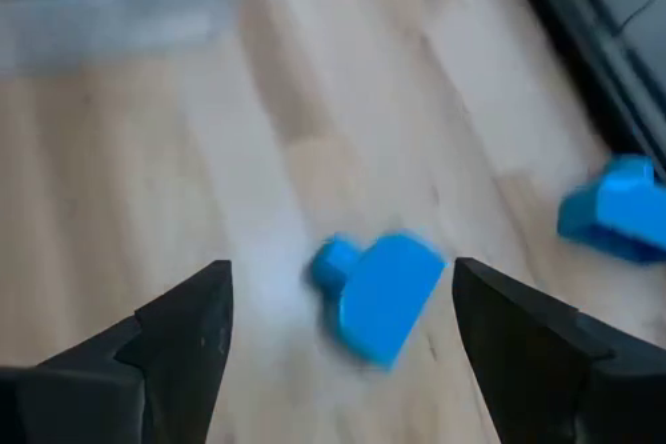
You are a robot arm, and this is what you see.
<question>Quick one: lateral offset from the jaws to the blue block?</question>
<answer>right by 29 millimeters</answer>
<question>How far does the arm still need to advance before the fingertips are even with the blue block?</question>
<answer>90 millimeters</answer>
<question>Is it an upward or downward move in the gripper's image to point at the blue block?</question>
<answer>down</answer>
